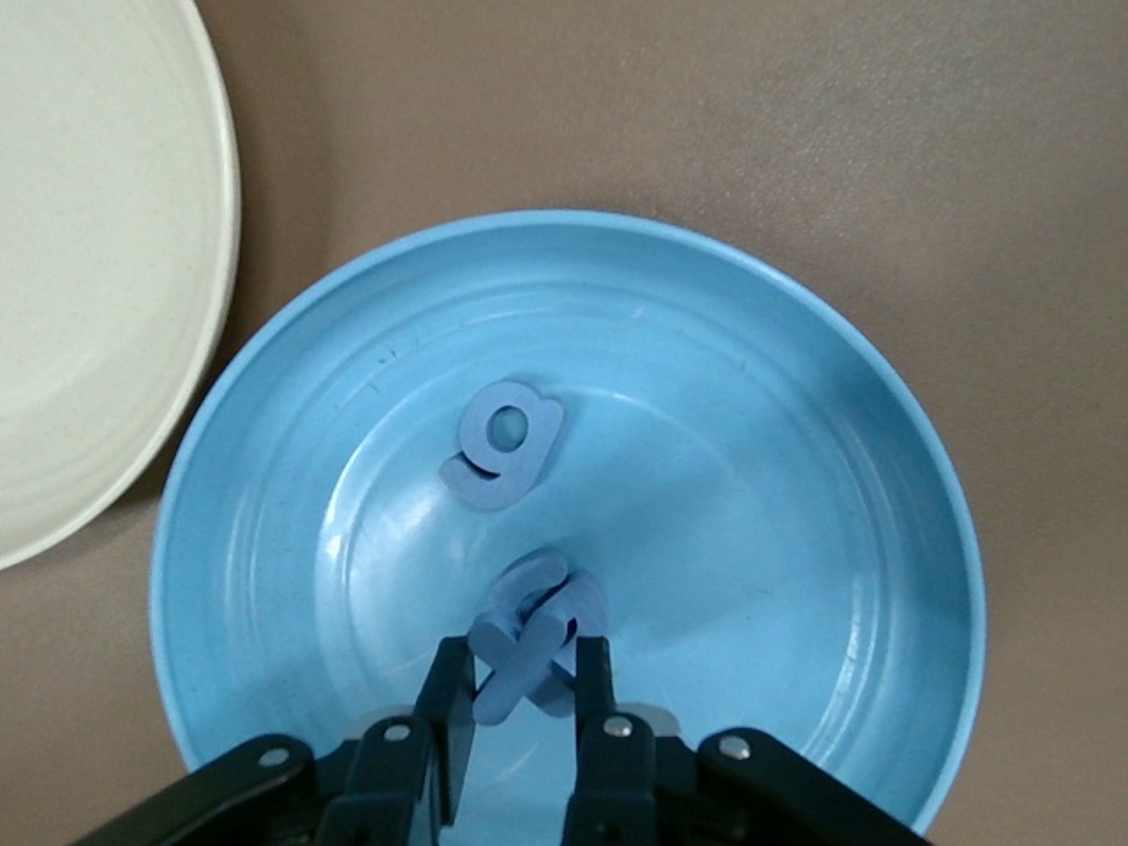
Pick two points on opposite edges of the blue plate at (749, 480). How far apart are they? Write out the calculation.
Physical span ≈ 18.7 cm
Edge pixels: (172, 470), (973, 540)
Span in pixels = √((973 - 172)² + (540 - 470)²) = 804 px
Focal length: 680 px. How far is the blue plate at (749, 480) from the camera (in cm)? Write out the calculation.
Depth = focal length × physical span / span in pixels = 680 × 18.7 / 804 = 15.8 cm
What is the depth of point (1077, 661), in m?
0.18
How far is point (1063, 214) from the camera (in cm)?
16.8
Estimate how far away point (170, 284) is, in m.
0.18
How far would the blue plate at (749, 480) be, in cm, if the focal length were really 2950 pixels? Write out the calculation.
Depth = focal length × physical span / span in pixels = 2950 × 18.7 / 804 = 68.6 cm
